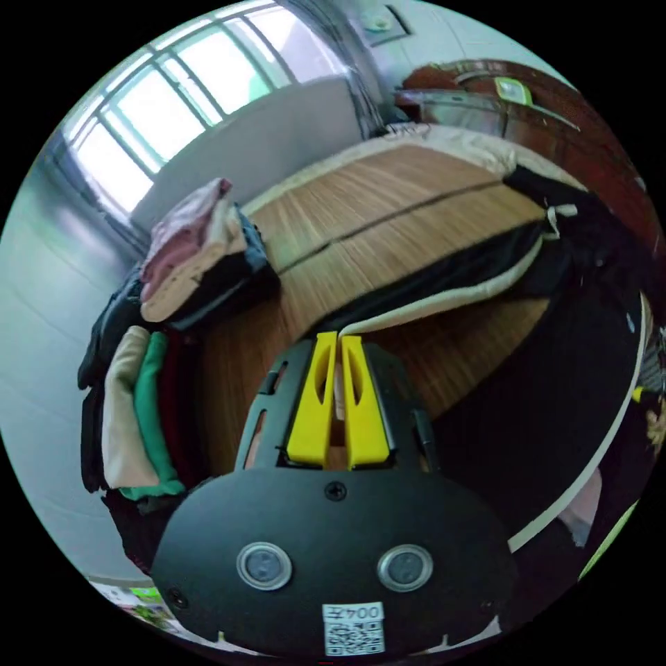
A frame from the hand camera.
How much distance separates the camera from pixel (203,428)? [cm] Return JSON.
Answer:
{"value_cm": 44.1}
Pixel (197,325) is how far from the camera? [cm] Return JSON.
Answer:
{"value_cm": 53.3}
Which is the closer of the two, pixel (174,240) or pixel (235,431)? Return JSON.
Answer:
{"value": "pixel (174,240)"}
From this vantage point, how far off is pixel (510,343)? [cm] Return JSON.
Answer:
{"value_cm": 29.2}
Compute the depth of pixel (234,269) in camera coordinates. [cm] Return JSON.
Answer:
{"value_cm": 43.1}
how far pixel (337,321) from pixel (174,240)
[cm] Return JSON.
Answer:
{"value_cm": 41.9}
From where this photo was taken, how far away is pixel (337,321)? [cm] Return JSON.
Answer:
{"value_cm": 42.6}
